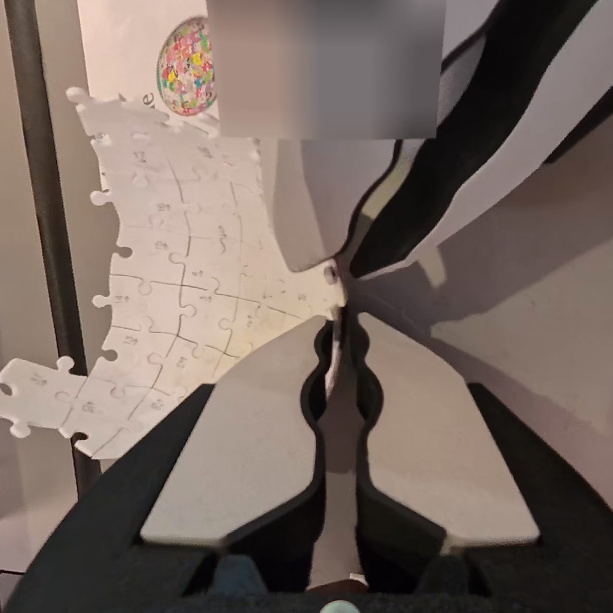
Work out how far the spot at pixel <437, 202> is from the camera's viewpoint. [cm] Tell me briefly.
Looking through the camera, the spot at pixel <437, 202> is about 9.9 centimeters away.

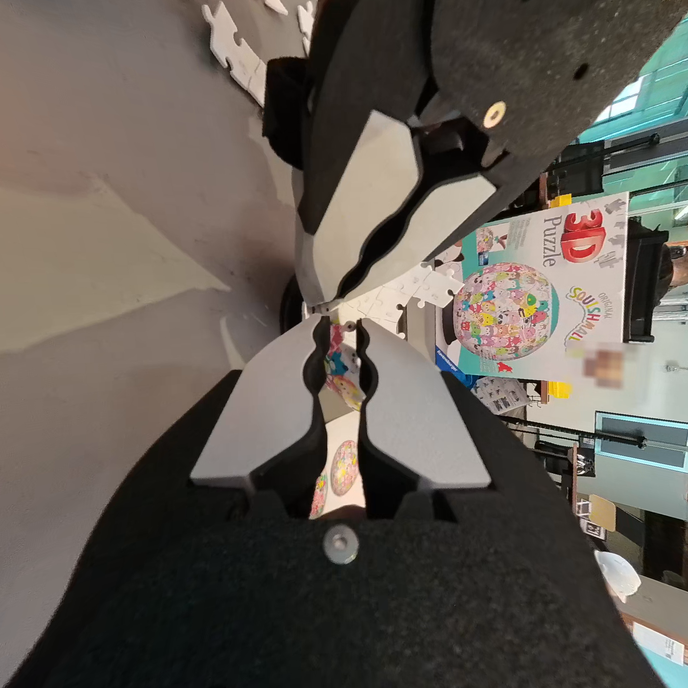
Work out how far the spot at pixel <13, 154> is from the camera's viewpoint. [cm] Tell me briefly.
Looking through the camera, the spot at pixel <13, 154> is about 10.0 centimeters away.

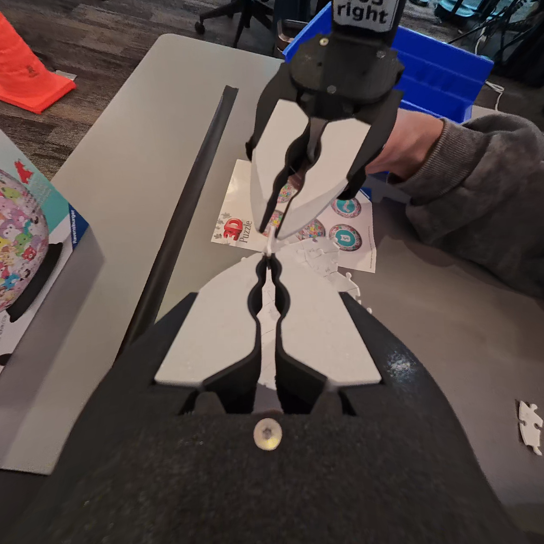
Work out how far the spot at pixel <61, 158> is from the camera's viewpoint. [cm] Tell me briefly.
Looking through the camera, the spot at pixel <61, 158> is about 111.9 centimeters away.

